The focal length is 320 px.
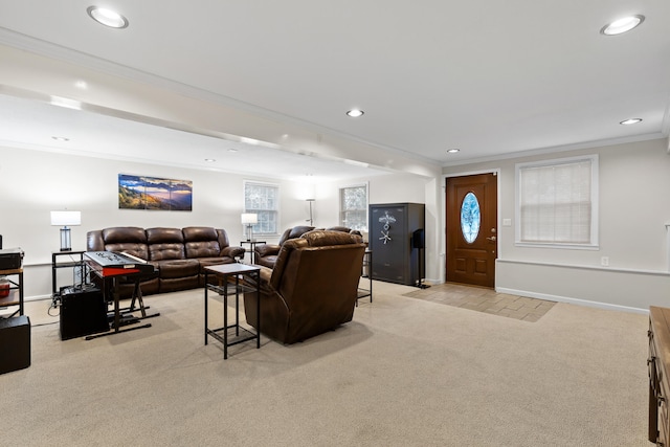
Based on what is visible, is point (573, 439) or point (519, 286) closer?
point (573, 439)

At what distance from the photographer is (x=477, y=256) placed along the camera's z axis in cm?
575

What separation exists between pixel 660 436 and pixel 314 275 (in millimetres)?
2279

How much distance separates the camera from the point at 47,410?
6.50 feet

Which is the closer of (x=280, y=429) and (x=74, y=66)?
(x=280, y=429)

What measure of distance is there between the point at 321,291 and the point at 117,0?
252cm

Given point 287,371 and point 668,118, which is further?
point 668,118

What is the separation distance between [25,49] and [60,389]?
2297 mm

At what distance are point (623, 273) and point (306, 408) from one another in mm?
4625

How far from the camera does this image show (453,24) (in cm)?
184

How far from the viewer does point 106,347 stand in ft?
9.77

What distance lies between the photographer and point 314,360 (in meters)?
2.69

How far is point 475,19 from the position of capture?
1793 mm

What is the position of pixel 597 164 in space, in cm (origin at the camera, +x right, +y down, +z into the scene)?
(371, -83, 447)

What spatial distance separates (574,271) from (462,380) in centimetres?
340

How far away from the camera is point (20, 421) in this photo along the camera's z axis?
1.88m

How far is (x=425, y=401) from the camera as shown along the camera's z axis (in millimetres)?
2098

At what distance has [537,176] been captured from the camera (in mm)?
5035

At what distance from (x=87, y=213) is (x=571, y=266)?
7701 millimetres

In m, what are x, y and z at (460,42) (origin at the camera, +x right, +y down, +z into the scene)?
(0.80, -1.16, 2.02)

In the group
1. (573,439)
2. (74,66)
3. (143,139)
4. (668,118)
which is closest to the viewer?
(573,439)

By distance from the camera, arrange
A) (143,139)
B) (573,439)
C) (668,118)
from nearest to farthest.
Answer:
(573,439) < (668,118) < (143,139)

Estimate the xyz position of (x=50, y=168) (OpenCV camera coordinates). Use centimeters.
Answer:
(-445, -87, 495)
